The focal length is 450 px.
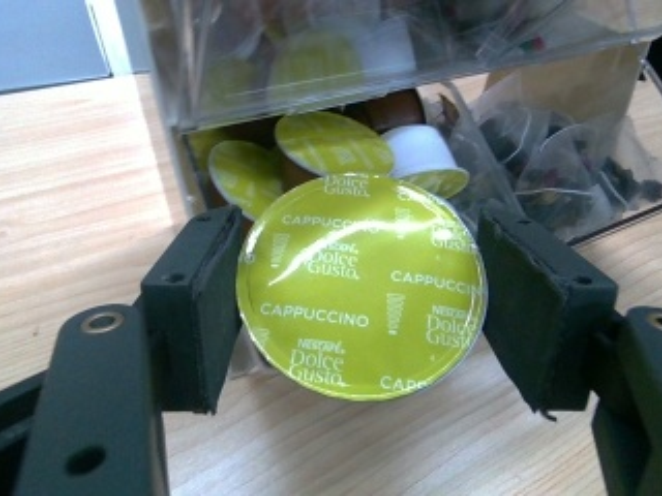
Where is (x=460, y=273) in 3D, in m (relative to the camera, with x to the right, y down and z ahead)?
(0.026, 0.005, 0.090)

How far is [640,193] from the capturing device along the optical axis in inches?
9.99

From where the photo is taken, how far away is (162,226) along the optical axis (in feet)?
0.982

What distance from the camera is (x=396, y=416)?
217 millimetres

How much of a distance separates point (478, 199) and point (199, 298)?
19.3 cm

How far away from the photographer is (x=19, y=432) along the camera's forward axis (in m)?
0.065

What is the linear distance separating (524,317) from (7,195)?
13.95 inches

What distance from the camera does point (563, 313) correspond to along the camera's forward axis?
0.071 m

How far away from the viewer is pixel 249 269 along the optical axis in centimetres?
9.2

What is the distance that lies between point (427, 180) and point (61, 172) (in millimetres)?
278

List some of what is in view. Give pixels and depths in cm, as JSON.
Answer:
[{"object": "yellow-green Cappuccino coffee capsule", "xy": [363, 296], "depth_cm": 8.8}]

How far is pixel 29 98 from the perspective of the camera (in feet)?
1.335

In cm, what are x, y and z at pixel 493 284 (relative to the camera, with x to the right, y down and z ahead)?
(3.4, 0.8, 9.4)

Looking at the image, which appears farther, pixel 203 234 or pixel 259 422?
pixel 259 422

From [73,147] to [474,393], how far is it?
1.130ft

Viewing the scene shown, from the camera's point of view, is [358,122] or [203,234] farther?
[358,122]

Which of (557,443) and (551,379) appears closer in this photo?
(551,379)

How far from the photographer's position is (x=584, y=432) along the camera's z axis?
216 mm
